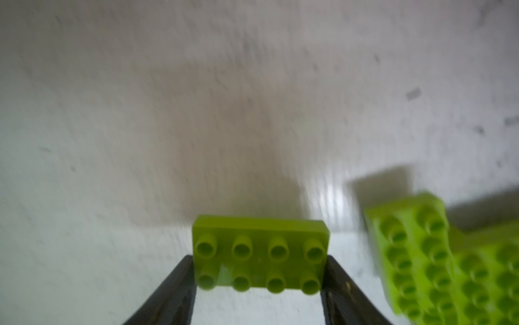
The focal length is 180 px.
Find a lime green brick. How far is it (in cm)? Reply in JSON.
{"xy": [247, 252], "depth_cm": 8.1}
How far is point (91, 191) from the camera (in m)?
0.112
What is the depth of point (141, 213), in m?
0.114
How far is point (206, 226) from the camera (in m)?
0.081
